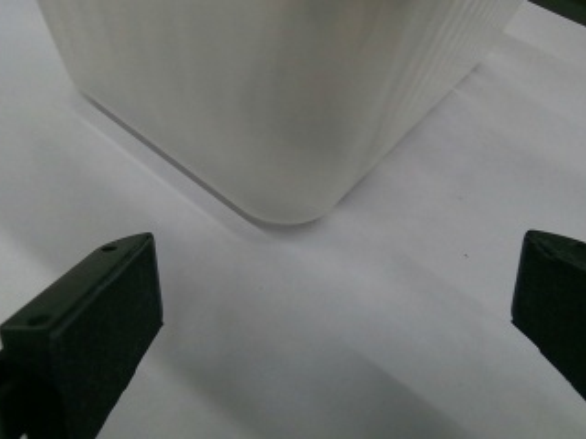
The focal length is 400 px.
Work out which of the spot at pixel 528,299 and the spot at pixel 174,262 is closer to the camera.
the spot at pixel 528,299
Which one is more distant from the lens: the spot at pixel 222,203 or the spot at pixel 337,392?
the spot at pixel 222,203
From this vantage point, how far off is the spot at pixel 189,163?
149 mm
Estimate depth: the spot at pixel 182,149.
145 mm
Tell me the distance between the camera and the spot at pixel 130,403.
107 mm
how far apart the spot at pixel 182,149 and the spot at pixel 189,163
6 mm
